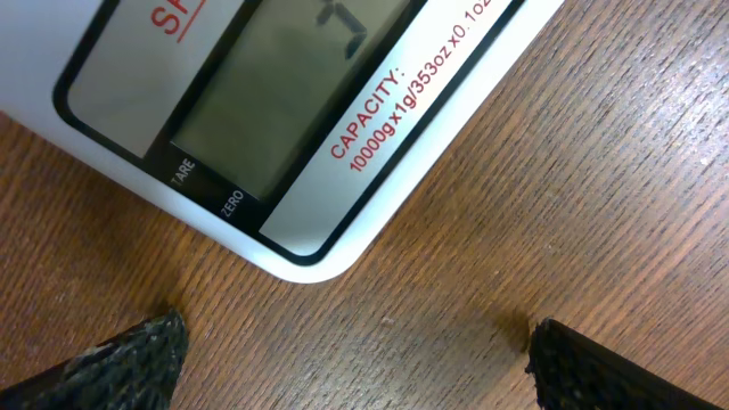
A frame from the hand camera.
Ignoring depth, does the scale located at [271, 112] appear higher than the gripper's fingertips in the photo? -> Yes.
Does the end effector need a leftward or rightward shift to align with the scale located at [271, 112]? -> It's left for the scale located at [271, 112].
